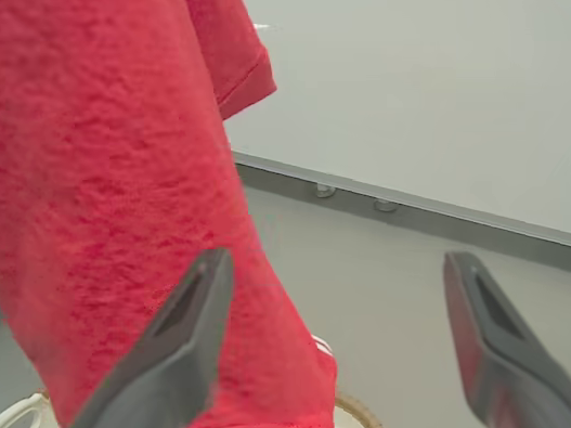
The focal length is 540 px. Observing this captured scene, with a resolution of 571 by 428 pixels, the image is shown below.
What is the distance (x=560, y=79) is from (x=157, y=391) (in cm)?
58.5

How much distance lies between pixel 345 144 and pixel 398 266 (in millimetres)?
184

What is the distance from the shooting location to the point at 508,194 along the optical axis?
0.656 meters

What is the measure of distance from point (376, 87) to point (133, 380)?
0.614 m

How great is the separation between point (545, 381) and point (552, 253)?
740mm

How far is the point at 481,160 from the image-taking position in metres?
0.645

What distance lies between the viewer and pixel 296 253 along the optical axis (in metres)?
0.763

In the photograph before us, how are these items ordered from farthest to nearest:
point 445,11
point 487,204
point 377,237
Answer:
1. point 377,237
2. point 487,204
3. point 445,11

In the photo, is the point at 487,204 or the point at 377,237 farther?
the point at 377,237

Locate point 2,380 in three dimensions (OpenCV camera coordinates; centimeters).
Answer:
(-33.2, 19.7, 63.5)

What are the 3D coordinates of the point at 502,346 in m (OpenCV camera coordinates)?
(0.033, 0.020, 0.078)

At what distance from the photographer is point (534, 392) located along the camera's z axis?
7.0 centimetres

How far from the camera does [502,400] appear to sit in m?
0.075

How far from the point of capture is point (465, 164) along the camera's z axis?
65.7 centimetres

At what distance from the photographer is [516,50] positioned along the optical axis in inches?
21.57

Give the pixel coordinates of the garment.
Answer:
(101, 159)

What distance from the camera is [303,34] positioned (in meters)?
0.651
